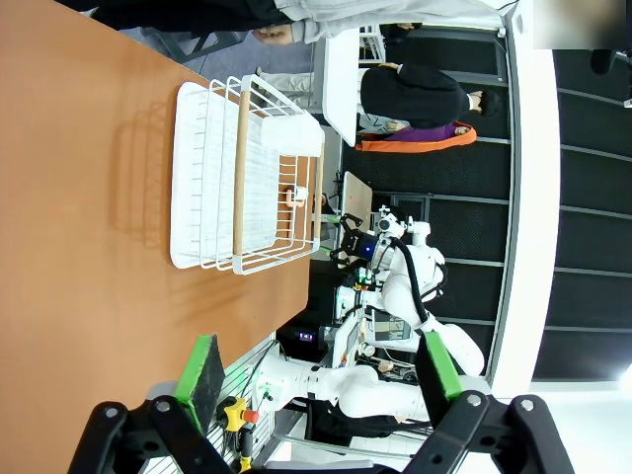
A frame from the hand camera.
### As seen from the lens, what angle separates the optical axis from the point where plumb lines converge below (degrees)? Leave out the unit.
73

